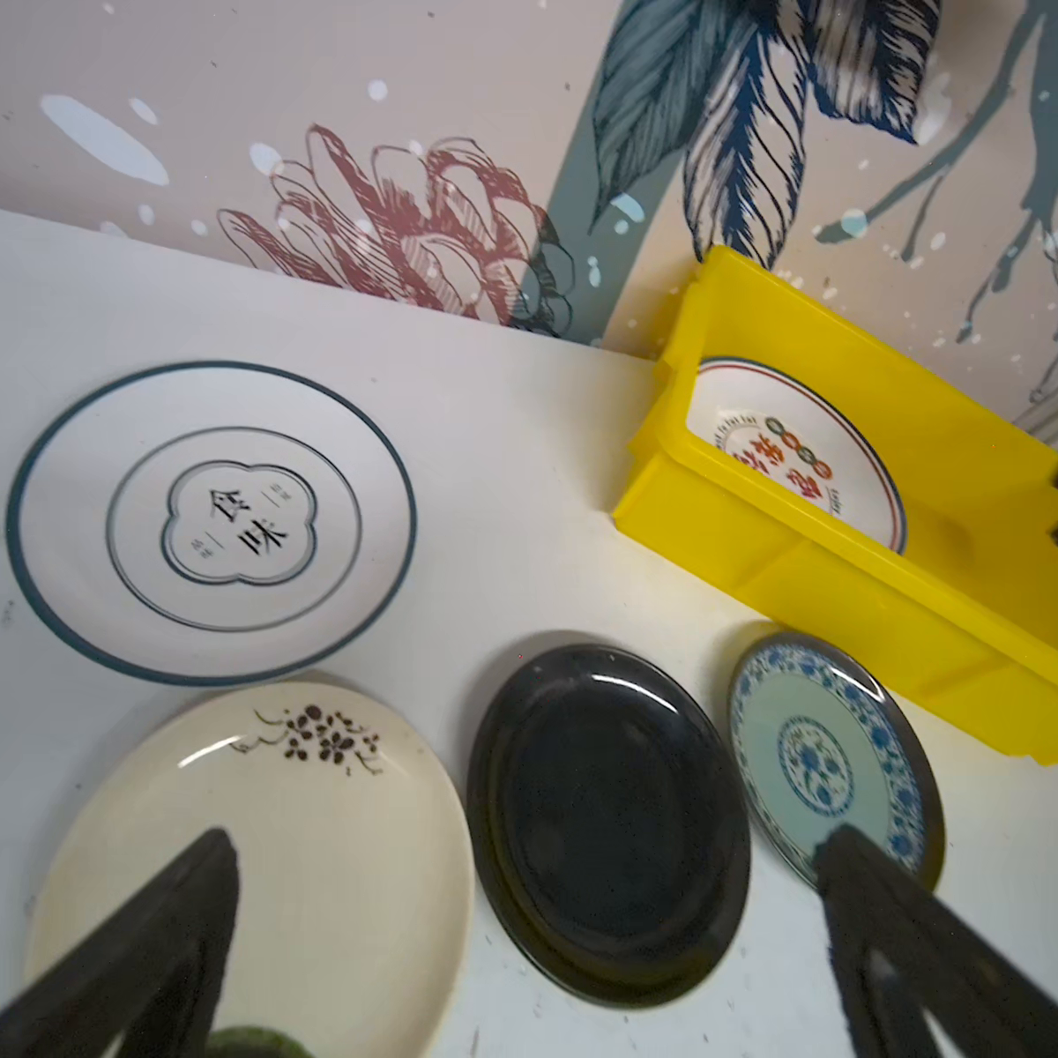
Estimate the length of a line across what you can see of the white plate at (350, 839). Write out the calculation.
Actual size ≈ 15.2 cm
Edge pixels: (86, 807), (470, 910)
Size in pixels = √((470 − 86)² + (910 − 807)²) = 398 px
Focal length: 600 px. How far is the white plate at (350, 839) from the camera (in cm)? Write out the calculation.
Distance = focal length × actual size ÷ size in pixels = 600 × 15.2 ÷ 398 = 22.9 cm
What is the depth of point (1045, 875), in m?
0.383
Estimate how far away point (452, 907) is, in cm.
25.0
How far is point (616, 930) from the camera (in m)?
0.268
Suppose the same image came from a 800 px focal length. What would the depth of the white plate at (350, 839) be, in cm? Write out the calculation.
Distance = focal length × actual size ÷ size in pixels = 800 × 15.2 ÷ 398 = 30.6 cm
